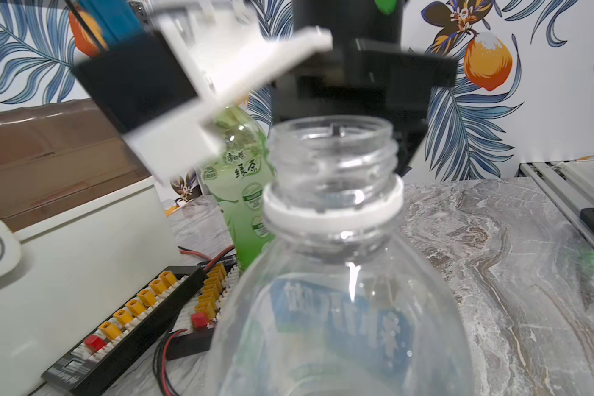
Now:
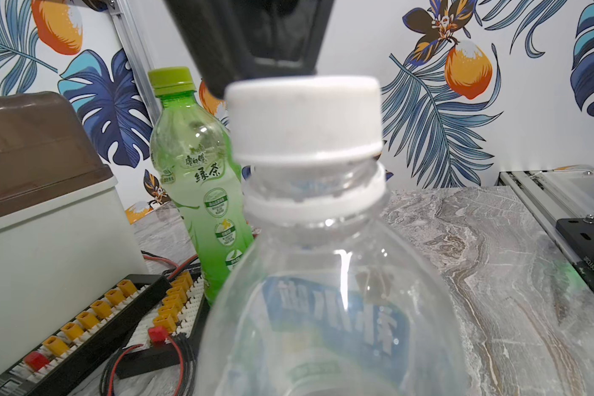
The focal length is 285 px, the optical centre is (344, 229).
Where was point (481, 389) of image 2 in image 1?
[509, 369]
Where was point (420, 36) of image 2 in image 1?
[439, 29]
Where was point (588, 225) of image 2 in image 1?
out of view
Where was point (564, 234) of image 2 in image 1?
[589, 223]
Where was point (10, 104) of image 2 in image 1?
[68, 110]
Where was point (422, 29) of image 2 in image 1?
[440, 22]
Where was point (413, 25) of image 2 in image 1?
[432, 18]
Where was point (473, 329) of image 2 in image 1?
[499, 315]
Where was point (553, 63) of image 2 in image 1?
[575, 51]
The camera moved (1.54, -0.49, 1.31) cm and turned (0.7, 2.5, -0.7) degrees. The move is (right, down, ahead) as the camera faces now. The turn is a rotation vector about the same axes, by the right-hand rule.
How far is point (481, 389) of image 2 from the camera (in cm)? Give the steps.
In image 1: (509, 369)
Lens distortion: small, but non-square pixels can throw off triangulation
Depth by eye ≈ 20.9 cm
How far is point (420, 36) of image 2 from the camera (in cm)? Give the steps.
In image 1: (439, 29)
Lens distortion: small, but non-square pixels can throw off triangulation
Depth by eye ≈ 49.5 cm
